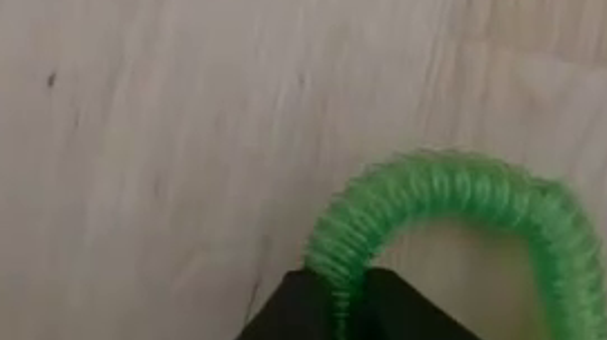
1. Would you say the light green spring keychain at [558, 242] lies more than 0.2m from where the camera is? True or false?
false
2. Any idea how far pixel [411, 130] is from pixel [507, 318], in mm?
31mm
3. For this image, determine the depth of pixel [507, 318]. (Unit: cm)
10.7cm
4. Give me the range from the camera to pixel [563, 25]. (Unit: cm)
10.7cm
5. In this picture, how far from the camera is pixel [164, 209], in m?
0.099m
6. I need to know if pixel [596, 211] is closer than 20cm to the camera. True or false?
true
